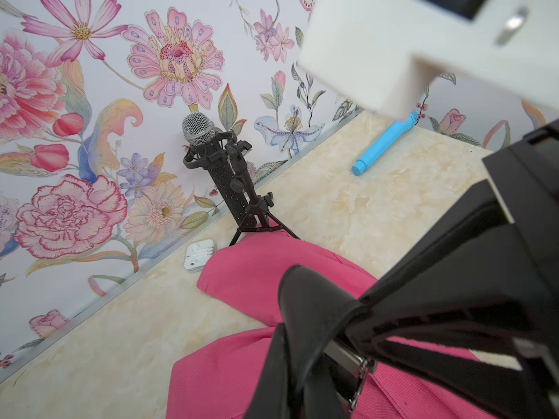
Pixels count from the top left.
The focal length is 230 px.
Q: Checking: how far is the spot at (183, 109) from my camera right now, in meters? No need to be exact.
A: 0.44 m.
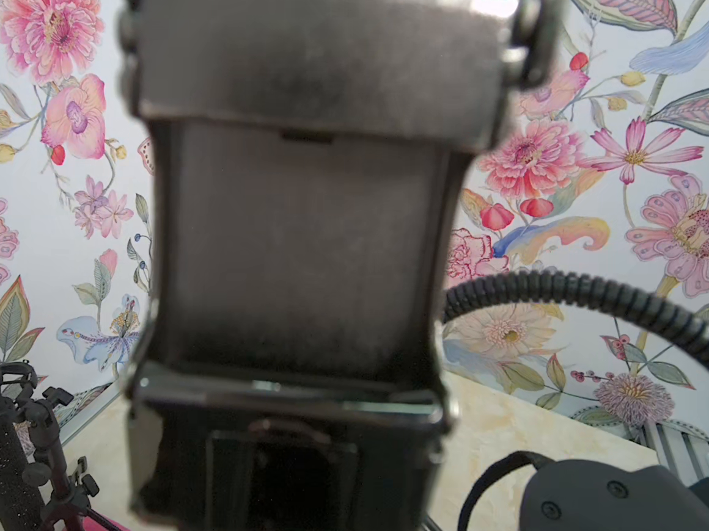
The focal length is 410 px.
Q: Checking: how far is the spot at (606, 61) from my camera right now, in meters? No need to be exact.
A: 0.55 m.
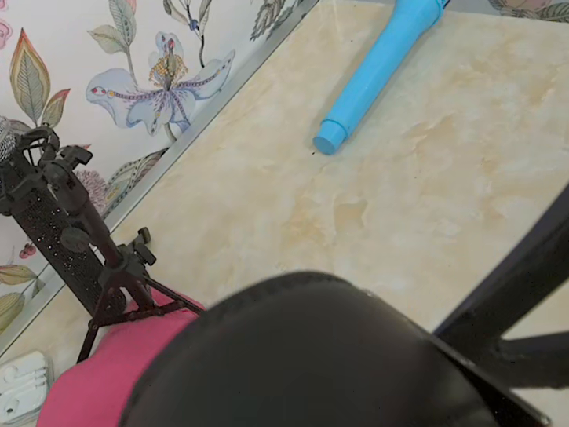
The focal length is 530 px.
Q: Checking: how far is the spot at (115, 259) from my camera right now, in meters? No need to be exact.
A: 0.41 m.
